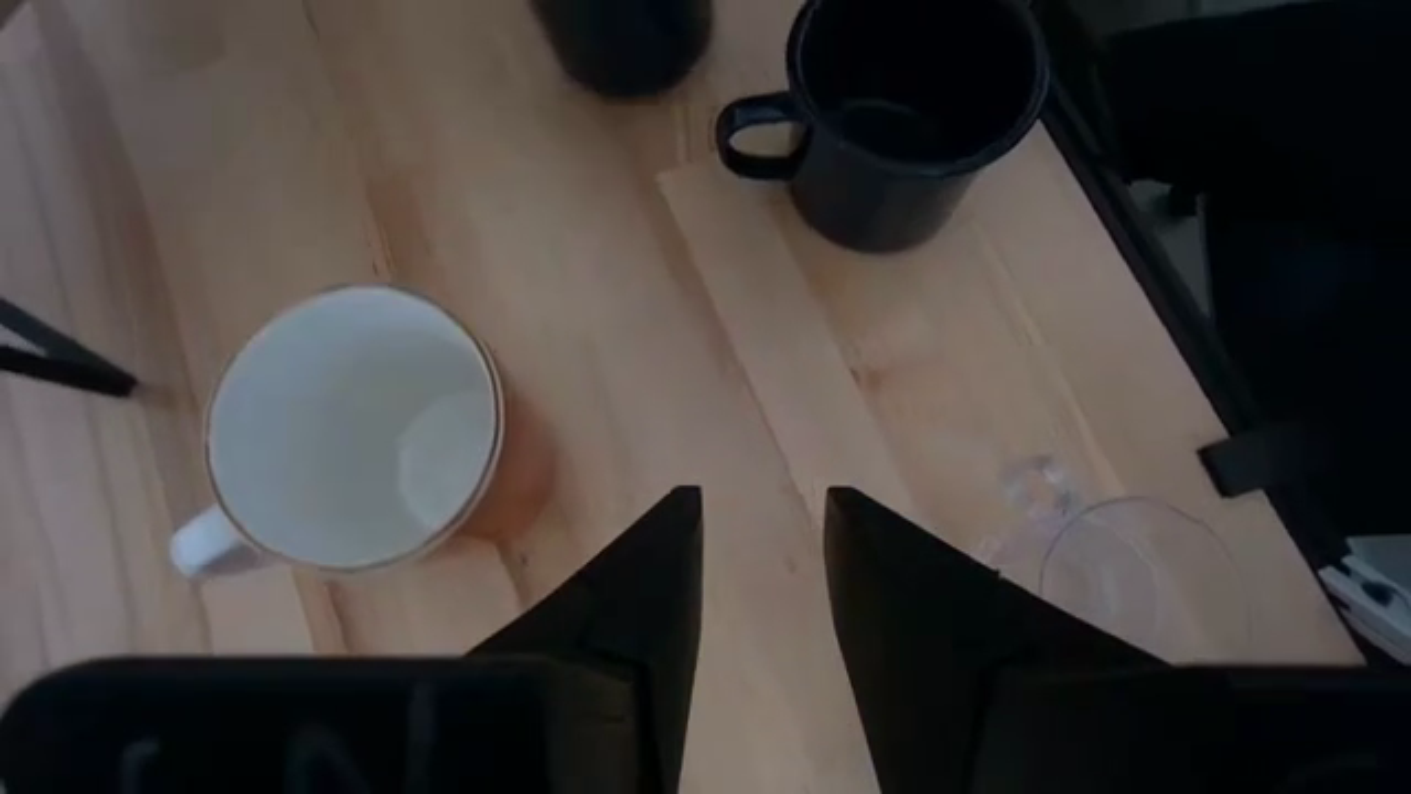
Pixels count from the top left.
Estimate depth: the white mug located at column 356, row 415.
It's 0.228m away.

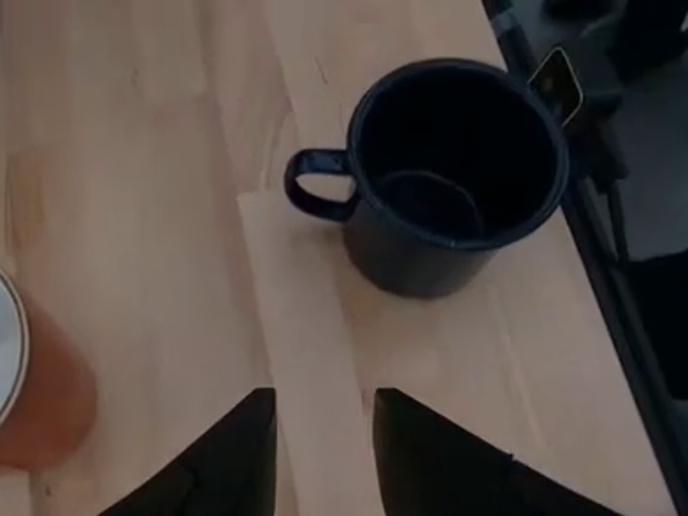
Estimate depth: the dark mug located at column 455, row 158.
It's 0.333m away.

